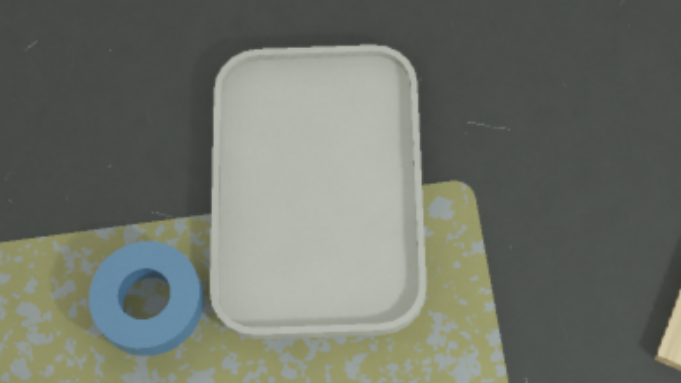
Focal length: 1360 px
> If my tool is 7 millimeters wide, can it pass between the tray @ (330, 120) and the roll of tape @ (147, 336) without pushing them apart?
No.
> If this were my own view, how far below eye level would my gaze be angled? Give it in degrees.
Around 69 degrees.
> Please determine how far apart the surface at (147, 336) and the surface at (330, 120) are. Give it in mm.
Around 181 millimeters.
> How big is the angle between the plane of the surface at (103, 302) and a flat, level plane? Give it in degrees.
Around 0 degrees.
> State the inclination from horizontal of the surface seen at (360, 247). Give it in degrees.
Around 0 degrees.
